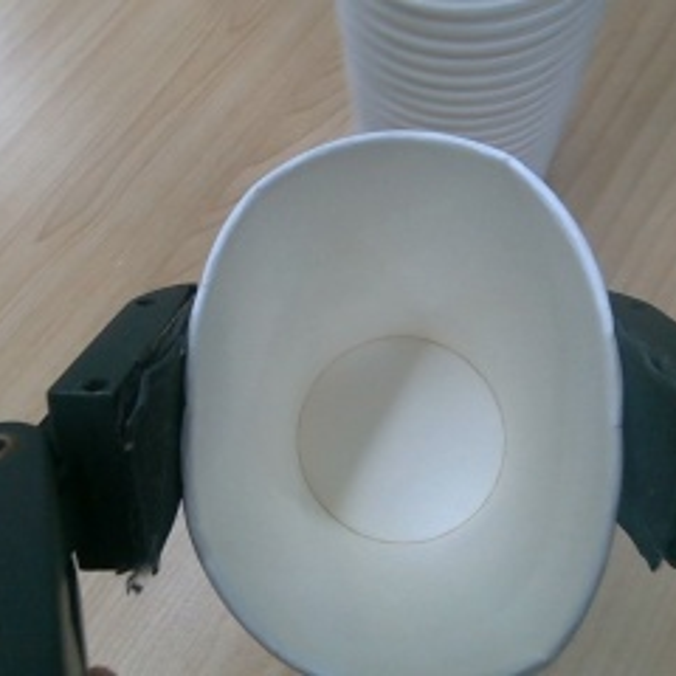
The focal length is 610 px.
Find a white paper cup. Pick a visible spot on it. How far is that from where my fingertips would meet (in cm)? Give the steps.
Where the fingertips would meet: pixel (402, 373), depth ≈ 11.2 cm
White paper cup: pixel (401, 423), depth ≈ 13.3 cm
Ahead = object depth - fingertip depth = 13.3 - 11.2 = 2.1 cm
Right of the fingertips ≈ 0.2 cm
Down from the fingertips ≈ 1.2 cm
Total distance = sqrt(ahead^2 + right^2 + down^2) = sqrt(2.1^2 + 0.2^2 + 1.2^2) = 2.4 cm
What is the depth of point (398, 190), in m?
0.104
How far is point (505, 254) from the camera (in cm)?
10.7
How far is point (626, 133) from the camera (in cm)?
22.9
